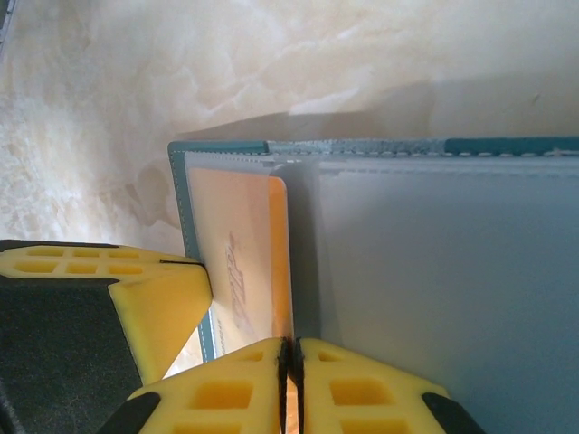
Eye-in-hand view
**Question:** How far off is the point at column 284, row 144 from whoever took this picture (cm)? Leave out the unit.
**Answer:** 9.6

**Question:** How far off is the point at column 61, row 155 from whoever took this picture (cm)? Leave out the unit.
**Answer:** 22.0

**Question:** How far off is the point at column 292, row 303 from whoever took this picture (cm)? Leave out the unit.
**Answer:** 10.0

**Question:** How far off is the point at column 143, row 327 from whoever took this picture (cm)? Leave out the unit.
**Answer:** 10.1

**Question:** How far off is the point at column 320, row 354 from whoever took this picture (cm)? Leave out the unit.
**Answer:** 8.0

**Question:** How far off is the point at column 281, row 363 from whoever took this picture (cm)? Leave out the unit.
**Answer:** 8.1

